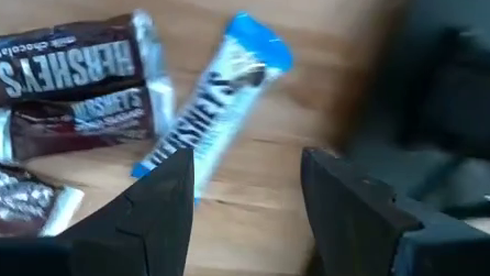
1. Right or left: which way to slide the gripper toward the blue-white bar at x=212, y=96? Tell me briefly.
The blue-white bar at x=212, y=96? left.
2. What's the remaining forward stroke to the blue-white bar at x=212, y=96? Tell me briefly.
Looks like 7 cm.
